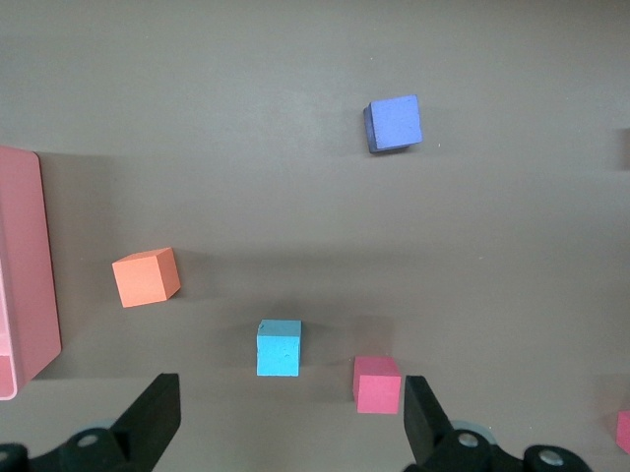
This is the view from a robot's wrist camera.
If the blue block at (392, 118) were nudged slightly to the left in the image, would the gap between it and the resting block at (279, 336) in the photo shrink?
yes
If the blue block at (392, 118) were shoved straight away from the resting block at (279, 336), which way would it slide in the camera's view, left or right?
right
